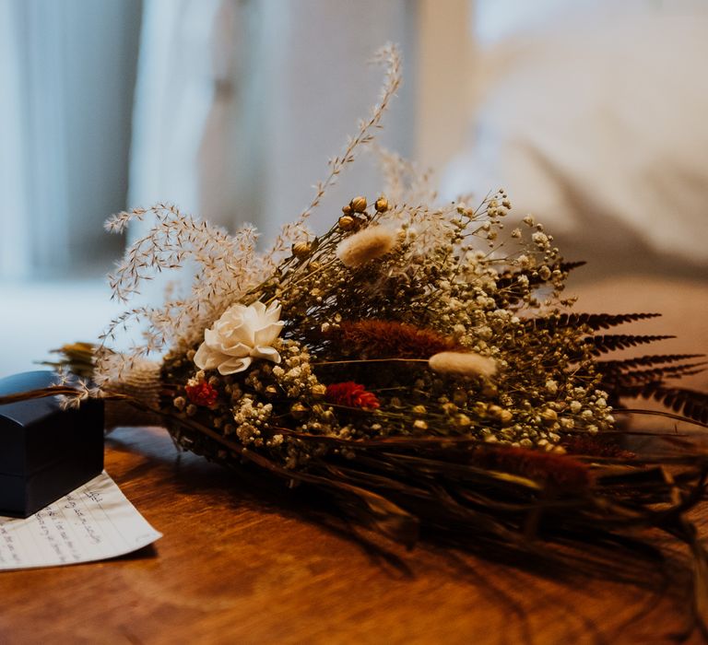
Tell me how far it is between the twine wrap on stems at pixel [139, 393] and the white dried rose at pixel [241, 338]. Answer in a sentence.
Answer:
From the twine wrap on stems at pixel [139, 393] to the white dried rose at pixel [241, 338] it is 84 mm.
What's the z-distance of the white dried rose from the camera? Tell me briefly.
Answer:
The depth of the white dried rose is 576 mm.
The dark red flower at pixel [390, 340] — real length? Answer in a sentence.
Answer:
Lengthwise, the dark red flower at pixel [390, 340] comes in at around 65 mm.
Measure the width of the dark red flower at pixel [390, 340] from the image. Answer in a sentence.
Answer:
The true width of the dark red flower at pixel [390, 340] is 19 mm.
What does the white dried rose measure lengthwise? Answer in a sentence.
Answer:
The actual length of the white dried rose is close to 52 mm.
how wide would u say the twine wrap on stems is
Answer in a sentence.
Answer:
The twine wrap on stems is approximately 48 mm in width.
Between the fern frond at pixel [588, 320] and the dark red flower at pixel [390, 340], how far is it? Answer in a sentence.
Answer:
The estimated distance from the fern frond at pixel [588, 320] to the dark red flower at pixel [390, 340] is 137 mm.
